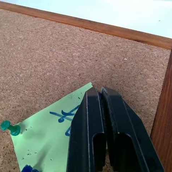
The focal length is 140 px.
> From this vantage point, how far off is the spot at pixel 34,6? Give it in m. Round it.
0.26 meters
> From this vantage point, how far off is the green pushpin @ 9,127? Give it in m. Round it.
0.09 meters
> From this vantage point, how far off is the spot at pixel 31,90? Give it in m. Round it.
0.13 meters
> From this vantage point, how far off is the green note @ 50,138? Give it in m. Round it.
0.10 meters
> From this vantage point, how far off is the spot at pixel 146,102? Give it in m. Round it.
0.12 meters
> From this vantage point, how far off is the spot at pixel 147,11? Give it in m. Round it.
0.23 meters
